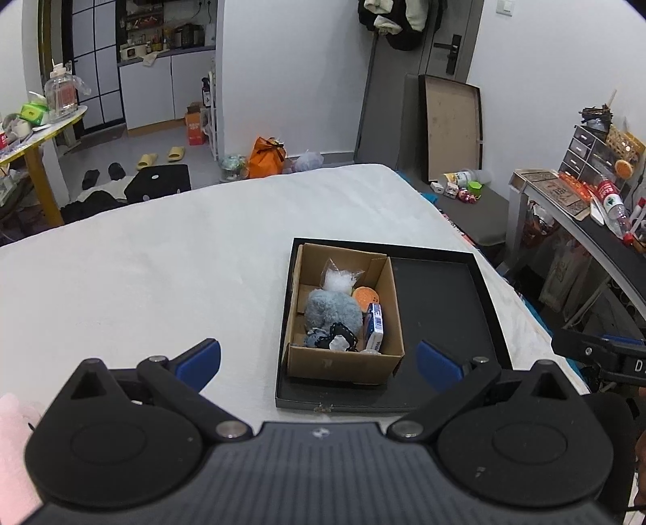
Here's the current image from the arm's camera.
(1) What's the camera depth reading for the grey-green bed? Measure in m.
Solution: This photo doesn't show any grey-green bed.
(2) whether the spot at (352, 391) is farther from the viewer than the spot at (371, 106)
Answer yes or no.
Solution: No.
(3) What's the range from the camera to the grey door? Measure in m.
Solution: The image puts the grey door at a depth of 1.116 m.
